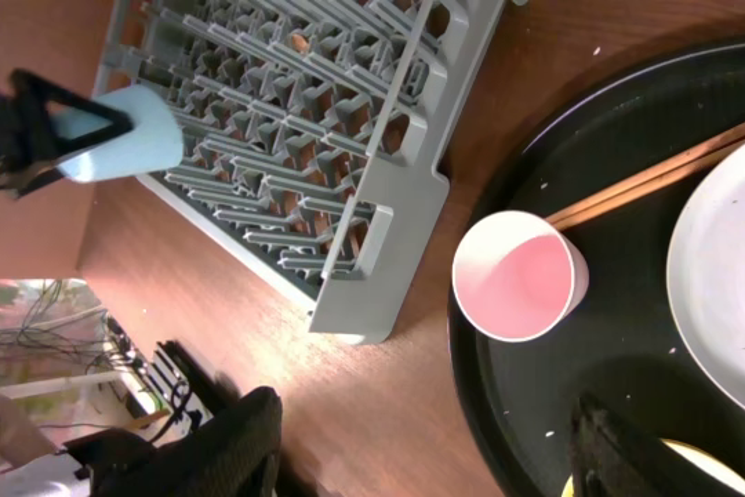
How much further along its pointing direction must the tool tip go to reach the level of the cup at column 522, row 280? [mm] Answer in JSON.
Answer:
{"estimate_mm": 199}
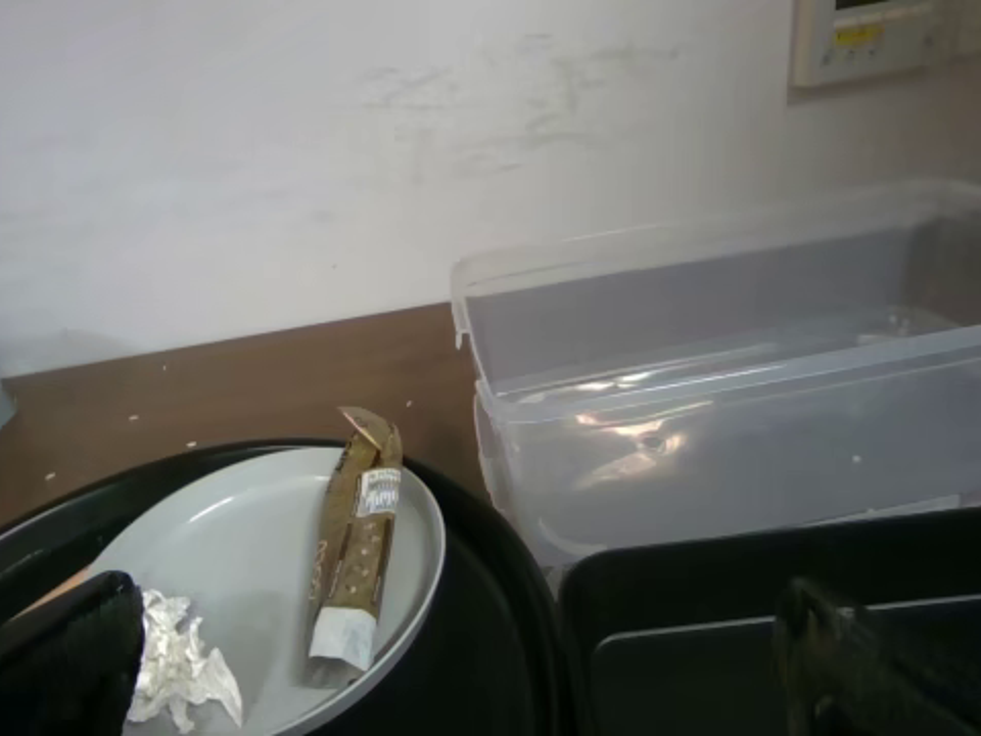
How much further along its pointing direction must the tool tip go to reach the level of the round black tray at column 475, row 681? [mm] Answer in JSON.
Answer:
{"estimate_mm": 124}
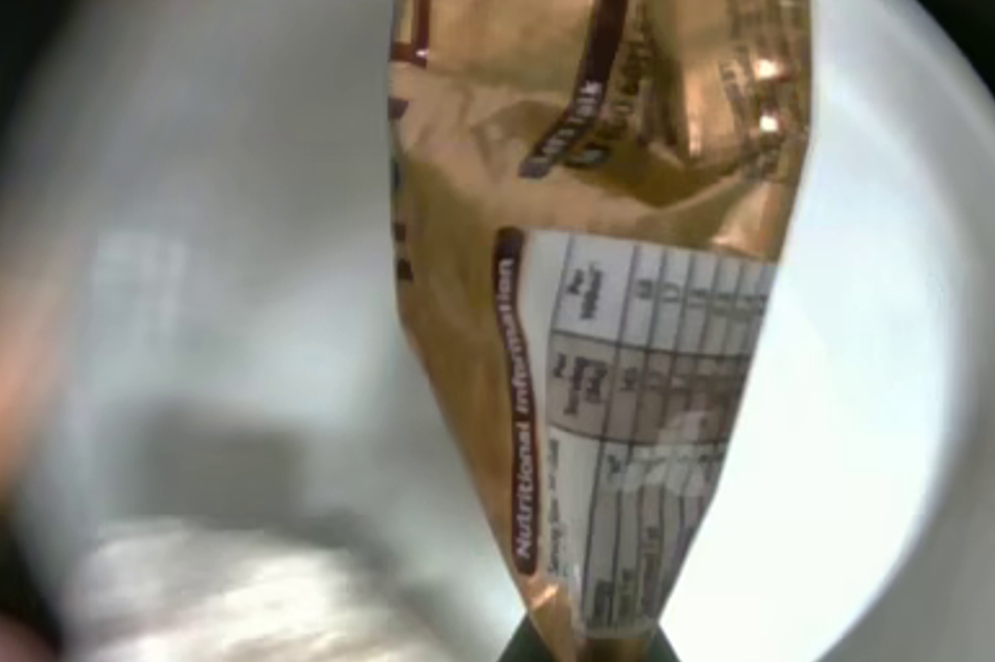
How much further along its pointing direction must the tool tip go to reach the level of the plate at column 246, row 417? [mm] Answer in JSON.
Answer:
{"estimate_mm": 78}
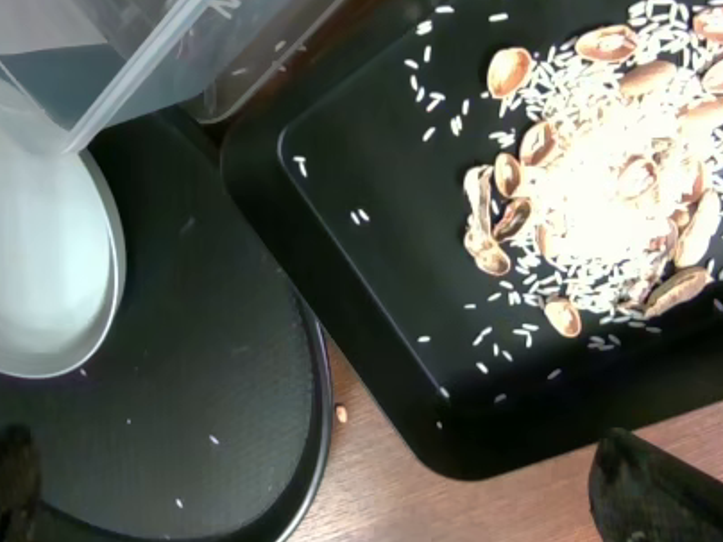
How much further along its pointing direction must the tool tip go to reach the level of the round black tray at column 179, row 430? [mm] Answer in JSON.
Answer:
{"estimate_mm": 206}
